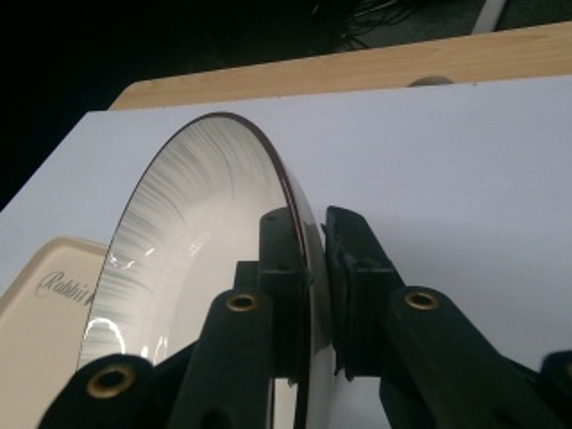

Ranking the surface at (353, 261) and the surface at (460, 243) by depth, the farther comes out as the surface at (460, 243).
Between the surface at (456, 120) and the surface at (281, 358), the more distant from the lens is the surface at (456, 120).
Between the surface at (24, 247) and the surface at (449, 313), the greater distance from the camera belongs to the surface at (24, 247).
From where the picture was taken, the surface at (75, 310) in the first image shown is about 14.0 inches away.
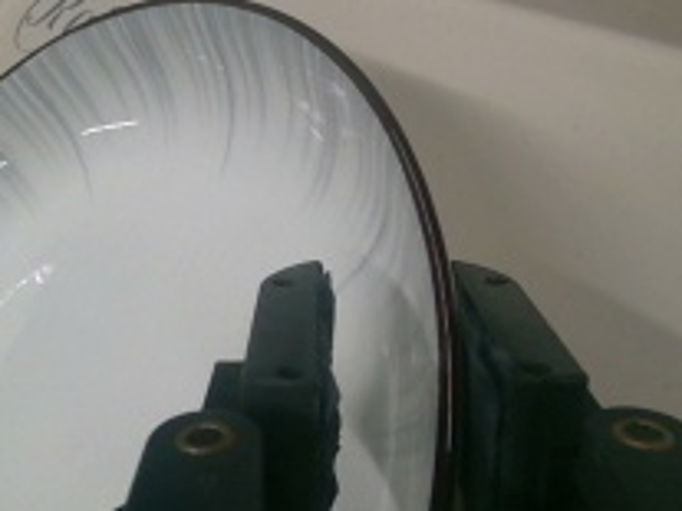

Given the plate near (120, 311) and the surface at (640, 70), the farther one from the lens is the plate near (120, 311).
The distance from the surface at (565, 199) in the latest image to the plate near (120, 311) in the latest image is 4.0 inches.
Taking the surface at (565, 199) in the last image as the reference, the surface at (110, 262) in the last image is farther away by 1.8 inches.
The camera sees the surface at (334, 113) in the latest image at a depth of 4.7 inches.
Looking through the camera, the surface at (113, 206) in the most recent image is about 7.0 inches away.
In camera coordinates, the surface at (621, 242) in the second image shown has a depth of 4.7 inches.
